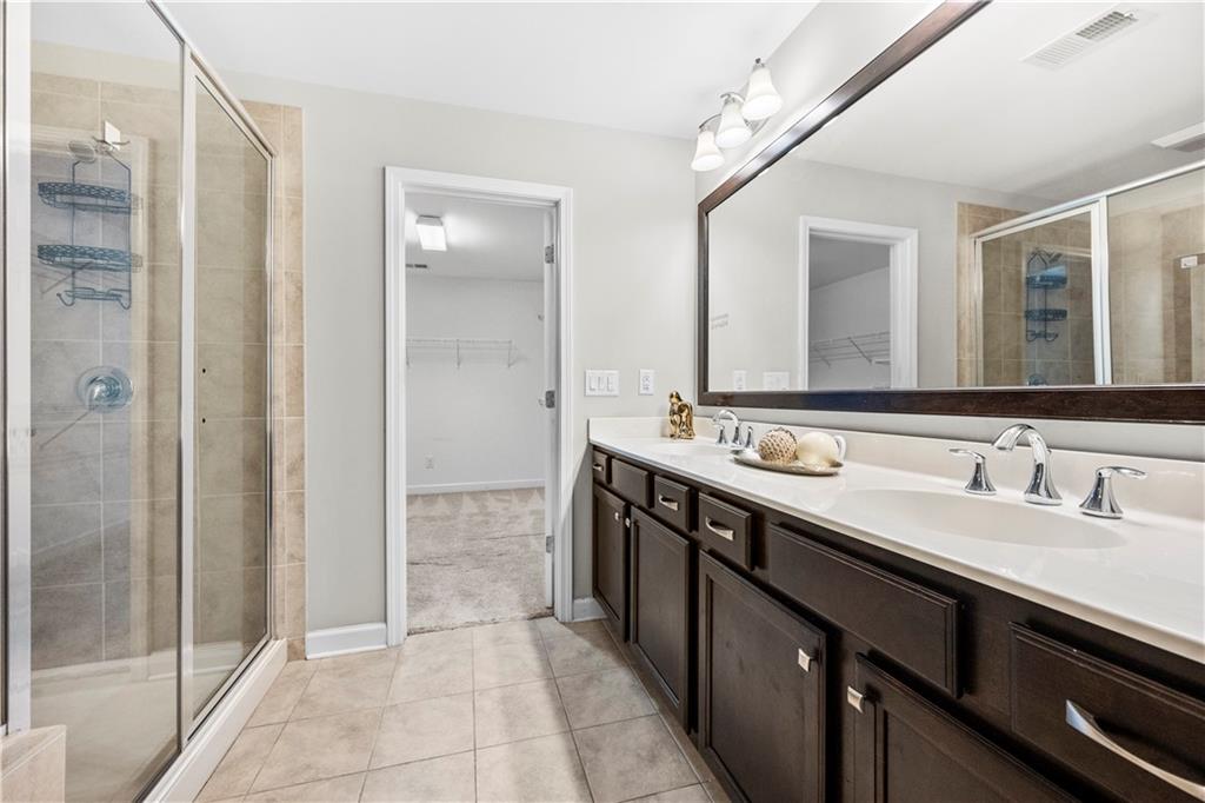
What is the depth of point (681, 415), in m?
2.26
